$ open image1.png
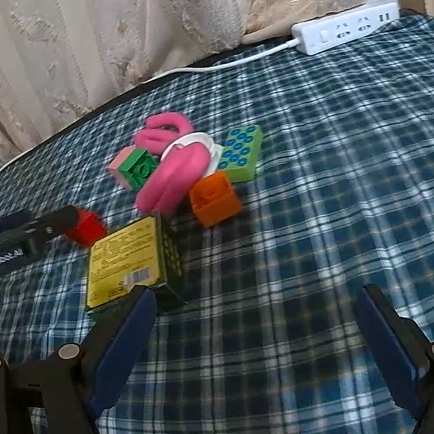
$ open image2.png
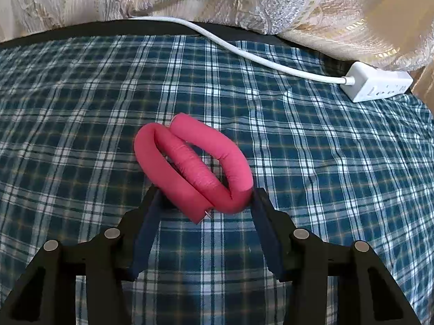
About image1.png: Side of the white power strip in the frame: right.
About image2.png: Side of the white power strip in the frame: right.
